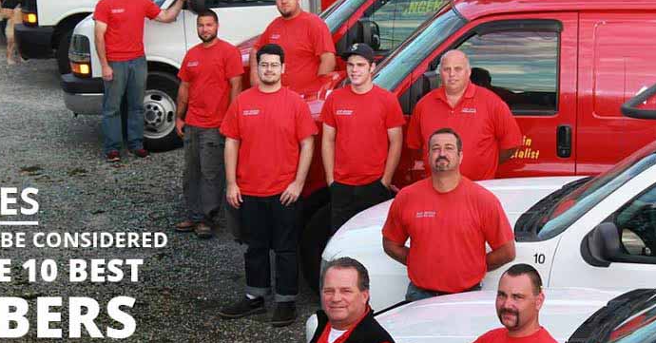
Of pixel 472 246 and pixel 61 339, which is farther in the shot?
pixel 61 339

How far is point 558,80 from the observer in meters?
8.47

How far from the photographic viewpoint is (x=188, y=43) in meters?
12.9

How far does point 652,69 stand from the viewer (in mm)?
8323

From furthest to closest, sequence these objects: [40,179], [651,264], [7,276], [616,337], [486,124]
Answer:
[40,179] > [7,276] > [486,124] > [651,264] > [616,337]

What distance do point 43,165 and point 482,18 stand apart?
5457 millimetres

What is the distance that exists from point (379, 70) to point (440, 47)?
28.1 inches

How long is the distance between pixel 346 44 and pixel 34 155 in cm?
379

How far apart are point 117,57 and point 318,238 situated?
4.10 metres

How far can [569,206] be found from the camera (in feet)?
23.1

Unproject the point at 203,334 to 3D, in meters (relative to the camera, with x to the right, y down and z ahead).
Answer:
(-0.75, 0.99, 8.49)

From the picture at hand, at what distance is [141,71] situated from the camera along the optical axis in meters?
12.6

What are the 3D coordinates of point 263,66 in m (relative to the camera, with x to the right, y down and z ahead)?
(-0.39, -0.64, 8.54)

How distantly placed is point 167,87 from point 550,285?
701 centimetres

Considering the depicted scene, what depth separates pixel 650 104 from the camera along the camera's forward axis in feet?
27.5

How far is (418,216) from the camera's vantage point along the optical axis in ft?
22.7

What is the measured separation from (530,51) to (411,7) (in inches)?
85.8

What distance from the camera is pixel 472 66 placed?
28.4 feet

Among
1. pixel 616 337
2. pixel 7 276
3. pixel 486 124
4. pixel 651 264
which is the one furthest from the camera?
pixel 7 276

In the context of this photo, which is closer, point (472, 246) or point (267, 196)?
point (472, 246)

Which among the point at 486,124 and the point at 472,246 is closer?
the point at 472,246

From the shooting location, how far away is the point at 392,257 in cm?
719

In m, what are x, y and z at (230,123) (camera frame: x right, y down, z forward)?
(-0.60, -0.29, 8.61)
